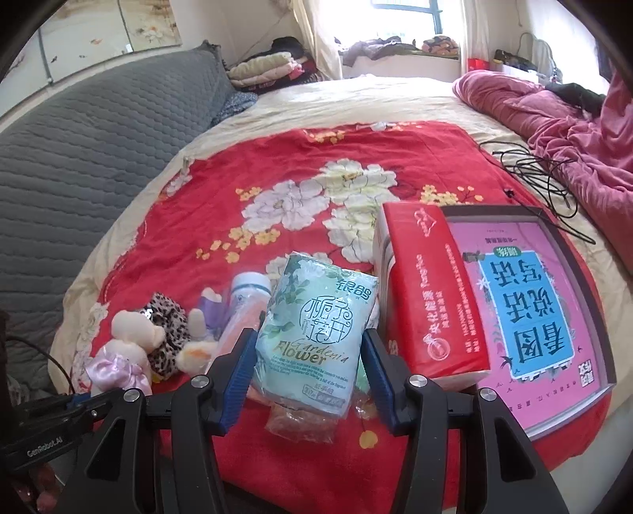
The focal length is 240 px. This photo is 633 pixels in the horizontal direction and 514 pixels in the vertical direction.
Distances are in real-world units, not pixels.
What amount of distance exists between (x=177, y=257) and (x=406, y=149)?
52.7cm

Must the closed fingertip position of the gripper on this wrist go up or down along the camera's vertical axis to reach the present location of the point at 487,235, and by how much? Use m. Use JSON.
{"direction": "up", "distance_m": 0.086}

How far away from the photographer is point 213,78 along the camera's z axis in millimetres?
1141

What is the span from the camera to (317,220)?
1.210 ft

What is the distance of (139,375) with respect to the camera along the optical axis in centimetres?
15.3

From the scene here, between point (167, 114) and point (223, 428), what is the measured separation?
1265mm

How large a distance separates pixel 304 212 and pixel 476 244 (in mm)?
271

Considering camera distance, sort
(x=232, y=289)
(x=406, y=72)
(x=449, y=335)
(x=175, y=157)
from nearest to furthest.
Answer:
(x=449, y=335)
(x=232, y=289)
(x=175, y=157)
(x=406, y=72)

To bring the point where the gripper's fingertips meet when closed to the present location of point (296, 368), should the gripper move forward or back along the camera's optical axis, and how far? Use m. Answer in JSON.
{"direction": "back", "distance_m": 0.027}

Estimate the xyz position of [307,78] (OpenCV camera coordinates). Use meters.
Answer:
(-0.027, -1.489, 1.458)

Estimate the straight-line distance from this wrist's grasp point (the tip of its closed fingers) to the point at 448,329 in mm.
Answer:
97

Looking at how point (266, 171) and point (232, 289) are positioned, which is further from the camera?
point (266, 171)

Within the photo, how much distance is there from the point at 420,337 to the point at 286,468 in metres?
0.16

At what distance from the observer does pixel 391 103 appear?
764mm

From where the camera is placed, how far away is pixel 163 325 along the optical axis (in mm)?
249

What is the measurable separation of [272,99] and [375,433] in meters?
1.58

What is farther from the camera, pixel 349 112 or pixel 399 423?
pixel 349 112

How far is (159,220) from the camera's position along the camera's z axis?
501 mm

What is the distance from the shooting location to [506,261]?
0.25 metres

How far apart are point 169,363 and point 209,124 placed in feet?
4.45

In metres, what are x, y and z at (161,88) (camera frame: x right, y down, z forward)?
(-0.723, -0.878, 0.756)

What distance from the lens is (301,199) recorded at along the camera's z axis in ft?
1.39

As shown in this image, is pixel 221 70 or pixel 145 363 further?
pixel 221 70

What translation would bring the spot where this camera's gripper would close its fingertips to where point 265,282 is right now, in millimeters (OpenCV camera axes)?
(-54, -23, 149)

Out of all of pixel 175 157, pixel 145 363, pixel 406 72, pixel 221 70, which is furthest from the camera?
pixel 406 72

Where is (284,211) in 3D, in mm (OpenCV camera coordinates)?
(-46, -102, 409)

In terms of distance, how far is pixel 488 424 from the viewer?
49 millimetres
